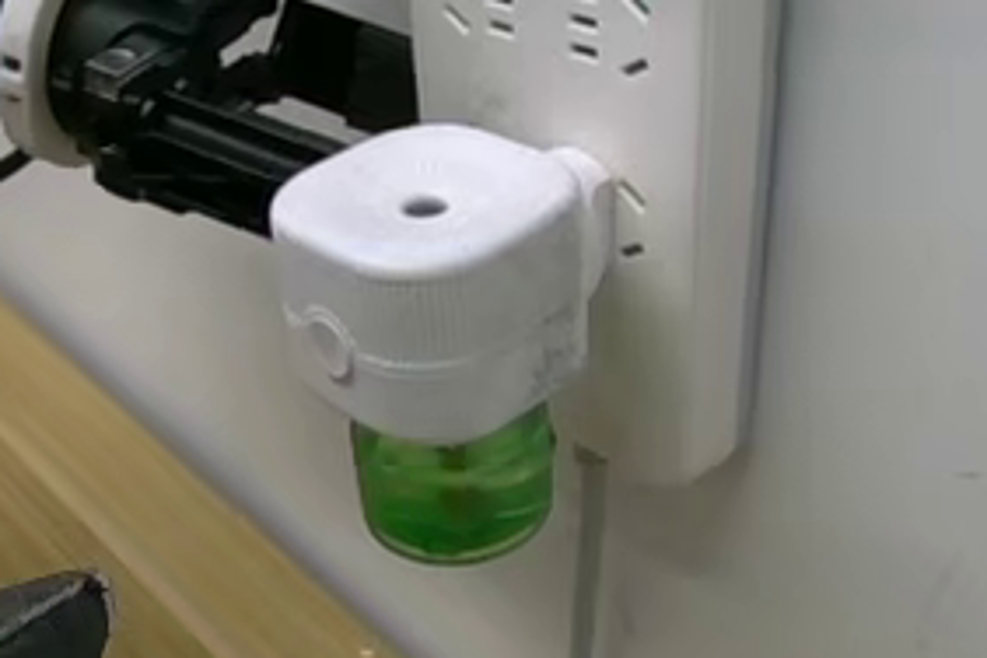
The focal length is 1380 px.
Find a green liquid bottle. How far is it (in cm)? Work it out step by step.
Position in the image: (446, 502)
Endpoints: (362, 500), (550, 481)
Span in the image = √((550 - 362)² + (500 - 481)²) = 189 px
Actual span ≈ 4.3 cm
Depth = focal length · actual span / span in the image = 1380 · 4.3 / 189 = 31.4 cm
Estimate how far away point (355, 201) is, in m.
0.269
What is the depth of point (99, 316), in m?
0.658
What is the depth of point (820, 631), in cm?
35.9
